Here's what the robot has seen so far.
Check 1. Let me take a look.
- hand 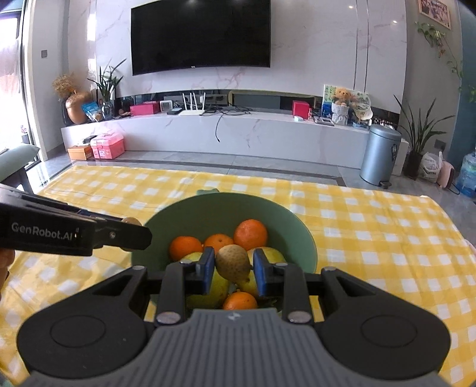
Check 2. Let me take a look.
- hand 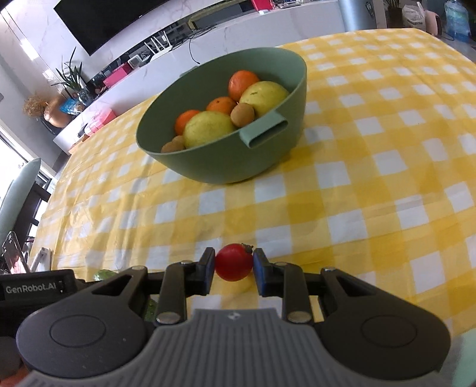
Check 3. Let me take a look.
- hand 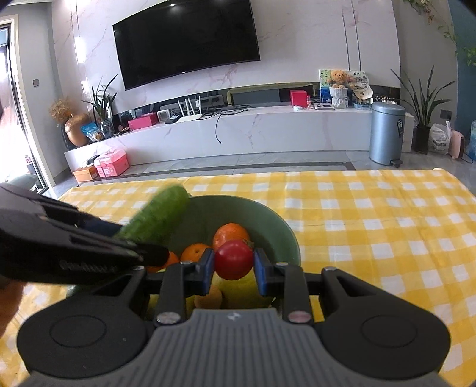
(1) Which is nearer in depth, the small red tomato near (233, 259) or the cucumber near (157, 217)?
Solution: the small red tomato
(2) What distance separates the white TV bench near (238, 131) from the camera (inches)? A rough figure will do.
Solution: 62 inches
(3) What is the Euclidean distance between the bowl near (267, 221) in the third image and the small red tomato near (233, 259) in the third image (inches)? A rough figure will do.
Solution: 4 inches
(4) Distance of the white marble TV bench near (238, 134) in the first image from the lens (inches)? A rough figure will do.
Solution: 64 inches
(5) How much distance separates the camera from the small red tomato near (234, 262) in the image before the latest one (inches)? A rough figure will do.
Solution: 5 inches
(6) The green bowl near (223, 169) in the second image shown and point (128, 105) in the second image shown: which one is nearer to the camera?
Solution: the green bowl near (223, 169) in the second image shown
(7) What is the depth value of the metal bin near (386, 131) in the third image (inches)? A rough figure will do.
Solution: 44 inches
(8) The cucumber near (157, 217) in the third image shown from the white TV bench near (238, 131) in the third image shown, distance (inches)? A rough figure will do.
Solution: 59 inches
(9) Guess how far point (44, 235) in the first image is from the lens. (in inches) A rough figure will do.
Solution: 3 inches
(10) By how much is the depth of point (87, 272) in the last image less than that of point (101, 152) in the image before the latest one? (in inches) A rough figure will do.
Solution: 15 inches
